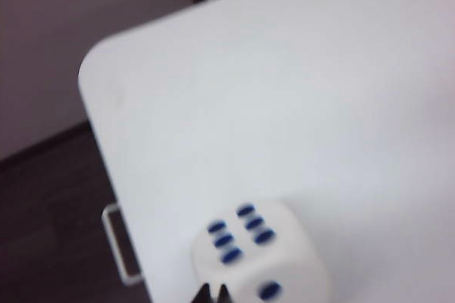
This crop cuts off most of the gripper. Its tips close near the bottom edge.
Operator: Would the gripper have to move left or right to meet the dice @ (260, 268)?
Robot: right
Operator: Advance the TCP 5 inches along its approach direction: would it remain short of the dice @ (260, 268)? True or false?
Robot: false
